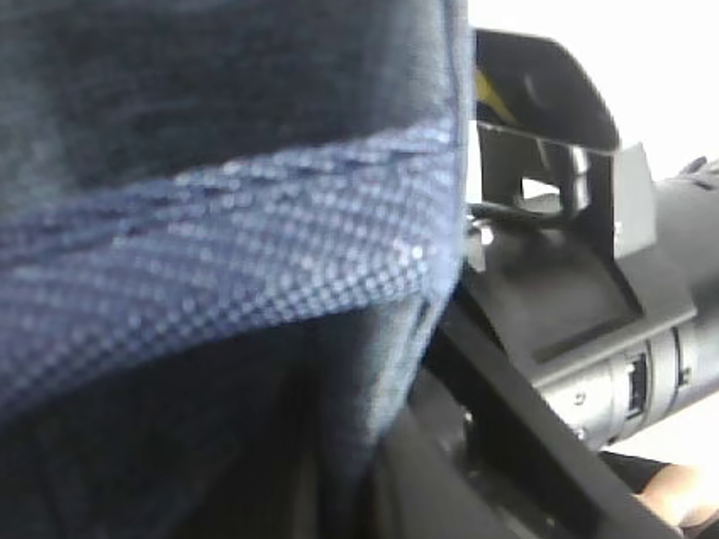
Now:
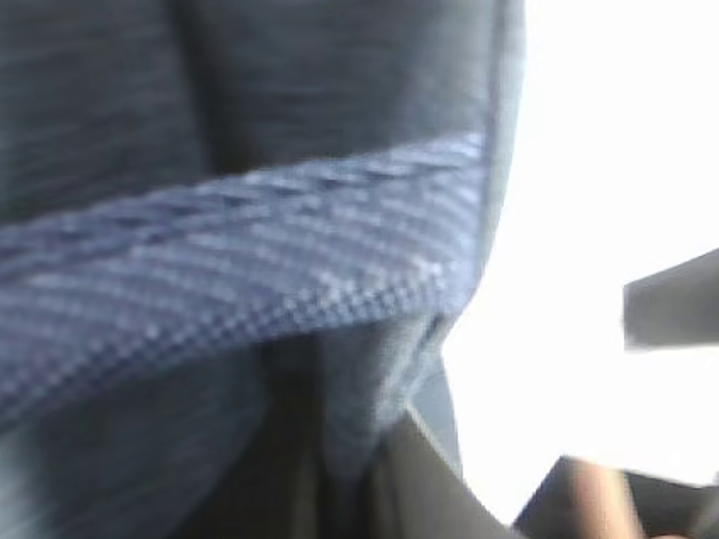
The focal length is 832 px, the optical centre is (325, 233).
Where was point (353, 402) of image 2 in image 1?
moved
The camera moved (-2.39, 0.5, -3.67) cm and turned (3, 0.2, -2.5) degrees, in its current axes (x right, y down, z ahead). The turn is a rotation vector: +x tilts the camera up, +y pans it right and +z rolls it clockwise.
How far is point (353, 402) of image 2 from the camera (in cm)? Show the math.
In image 1: it moved, so can't triangulate
Depth by eye ≈ 9.8 cm
